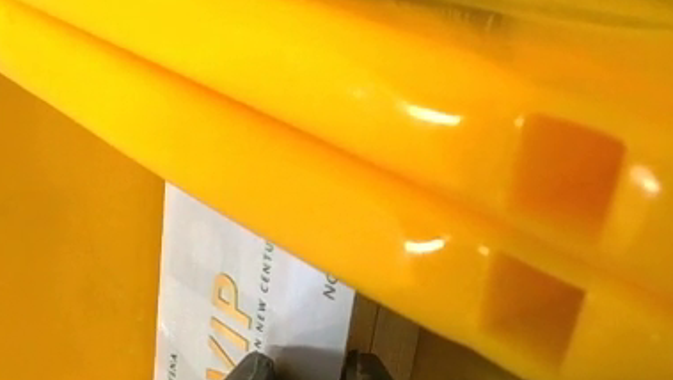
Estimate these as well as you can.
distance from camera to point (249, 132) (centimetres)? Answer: approximately 6.9 cm
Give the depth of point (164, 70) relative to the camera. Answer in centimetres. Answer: approximately 7.9 cm
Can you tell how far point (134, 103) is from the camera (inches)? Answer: approximately 3.2 in
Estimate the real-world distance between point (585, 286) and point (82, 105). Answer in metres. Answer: approximately 0.062 m
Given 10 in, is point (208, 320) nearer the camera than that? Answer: yes
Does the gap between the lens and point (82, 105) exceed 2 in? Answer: yes
